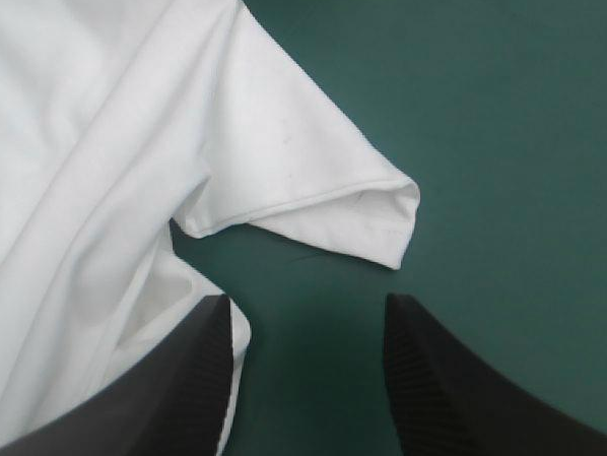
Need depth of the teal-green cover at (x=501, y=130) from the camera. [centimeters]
23.2
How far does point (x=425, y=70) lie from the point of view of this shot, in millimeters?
240
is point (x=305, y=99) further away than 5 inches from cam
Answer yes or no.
Yes
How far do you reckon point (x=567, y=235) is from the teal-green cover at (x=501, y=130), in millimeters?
54
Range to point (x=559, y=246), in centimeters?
21.9
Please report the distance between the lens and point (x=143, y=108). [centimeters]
24.2
